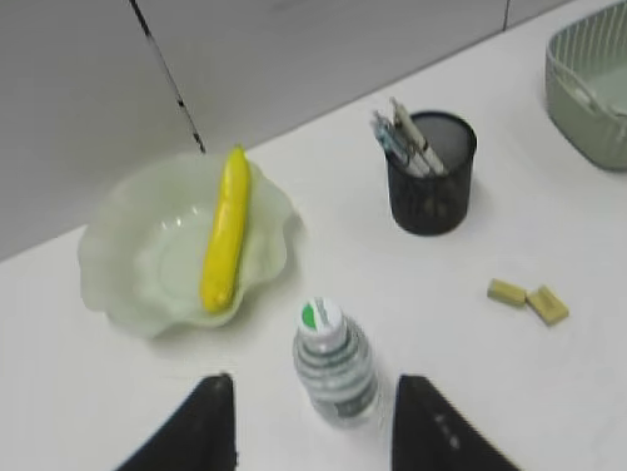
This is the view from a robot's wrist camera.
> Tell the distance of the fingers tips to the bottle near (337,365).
309mm
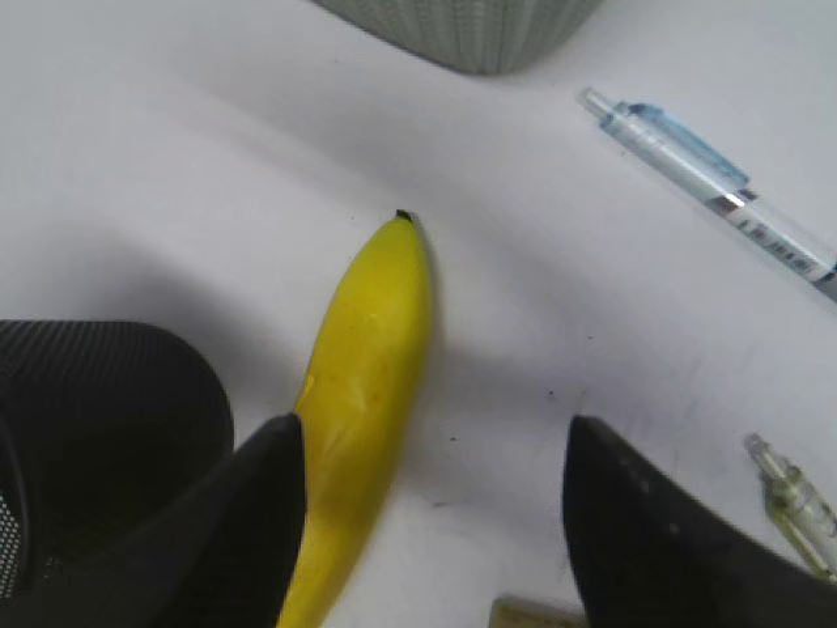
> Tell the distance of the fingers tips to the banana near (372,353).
70mm
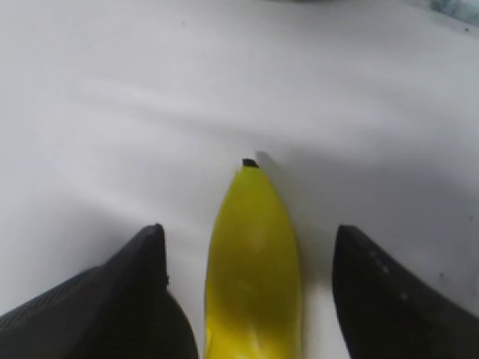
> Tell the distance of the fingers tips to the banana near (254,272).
12mm
